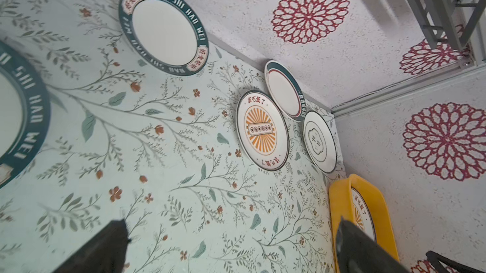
(1) Which way should the teal-and-red-rimmed plate at (161, 26) slide to get farther from the centre of the photo, left or right?
Solution: left
(2) Which edge of the photo, left or right, is the teal-and-red-rimmed plate at (161, 26) farther from?
Solution: right
